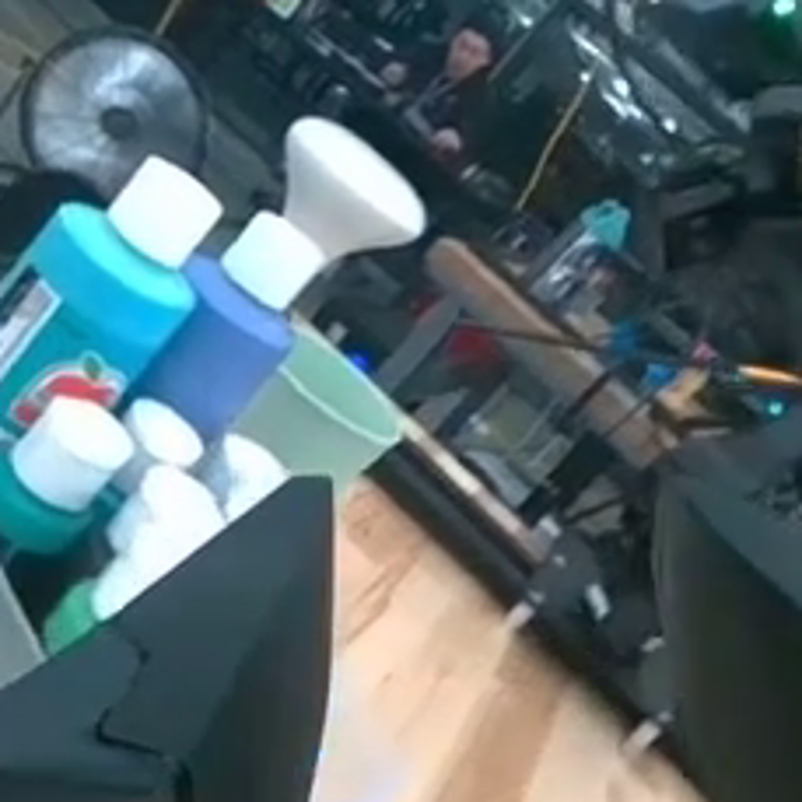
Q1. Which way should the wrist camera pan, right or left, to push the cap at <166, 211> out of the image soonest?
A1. right

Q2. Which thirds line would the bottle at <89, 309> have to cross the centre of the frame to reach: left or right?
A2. right

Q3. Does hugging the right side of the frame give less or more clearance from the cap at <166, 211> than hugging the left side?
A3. more

